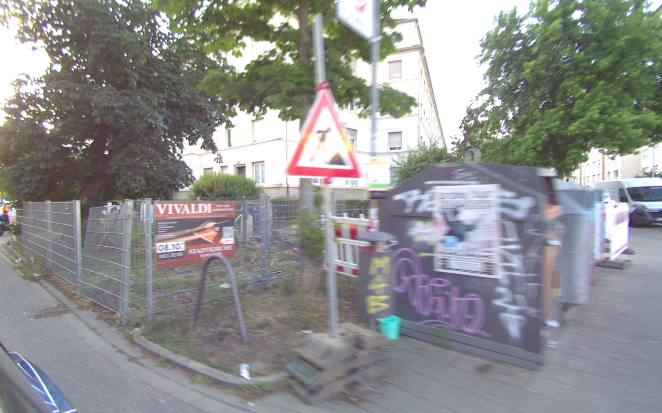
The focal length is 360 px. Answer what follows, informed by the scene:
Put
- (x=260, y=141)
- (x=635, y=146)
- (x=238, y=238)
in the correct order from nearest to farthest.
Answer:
1. (x=238, y=238)
2. (x=635, y=146)
3. (x=260, y=141)

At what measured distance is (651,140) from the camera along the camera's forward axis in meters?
14.6

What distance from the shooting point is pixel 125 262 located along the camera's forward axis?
8.24 m

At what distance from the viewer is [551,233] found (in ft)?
9.63

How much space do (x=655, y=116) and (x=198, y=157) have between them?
29.1 metres

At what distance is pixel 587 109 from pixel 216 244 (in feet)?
51.6

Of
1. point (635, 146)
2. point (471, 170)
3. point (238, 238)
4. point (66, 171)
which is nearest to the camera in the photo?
point (471, 170)

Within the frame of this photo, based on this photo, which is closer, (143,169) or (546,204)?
(546,204)

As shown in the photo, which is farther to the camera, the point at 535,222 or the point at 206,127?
the point at 206,127

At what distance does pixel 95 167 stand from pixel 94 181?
3.22 feet

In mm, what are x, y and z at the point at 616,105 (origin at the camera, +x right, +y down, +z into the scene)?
(11322, -3912, 14347)

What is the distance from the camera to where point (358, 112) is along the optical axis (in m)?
2.94

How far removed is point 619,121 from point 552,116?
2.28 metres

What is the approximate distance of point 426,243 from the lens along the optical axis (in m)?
3.61

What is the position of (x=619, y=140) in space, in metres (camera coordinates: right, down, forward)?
(10.79, -2.40, 13.57)

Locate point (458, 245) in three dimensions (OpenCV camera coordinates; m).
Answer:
(1.21, 0.36, 3.41)

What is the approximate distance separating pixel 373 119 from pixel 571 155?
15.2 metres

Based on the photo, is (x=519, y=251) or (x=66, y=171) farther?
(x=66, y=171)

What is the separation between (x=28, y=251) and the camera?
9.26 m

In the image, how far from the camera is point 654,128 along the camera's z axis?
52.3 ft

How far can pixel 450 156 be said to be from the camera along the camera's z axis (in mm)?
3512

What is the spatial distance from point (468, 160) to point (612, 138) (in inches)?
563

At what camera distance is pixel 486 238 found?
10.7ft
